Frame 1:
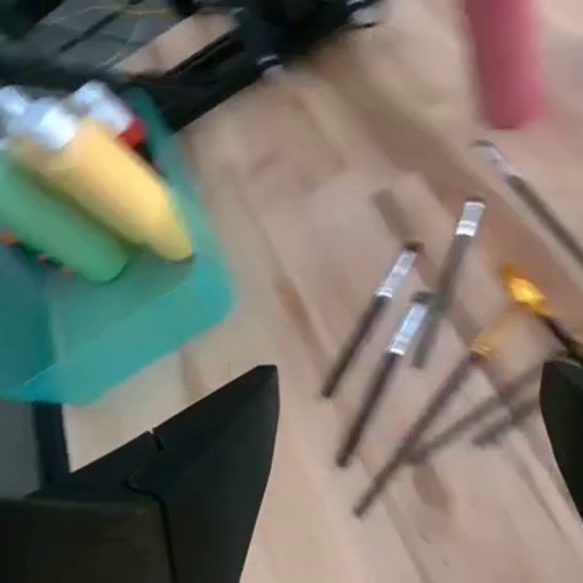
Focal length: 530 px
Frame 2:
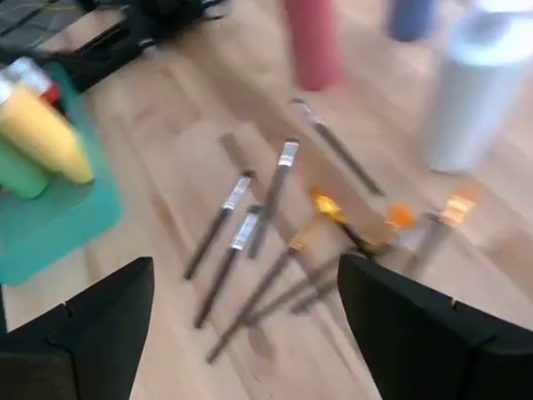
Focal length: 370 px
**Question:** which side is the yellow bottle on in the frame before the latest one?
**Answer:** left

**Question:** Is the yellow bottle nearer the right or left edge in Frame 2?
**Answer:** left

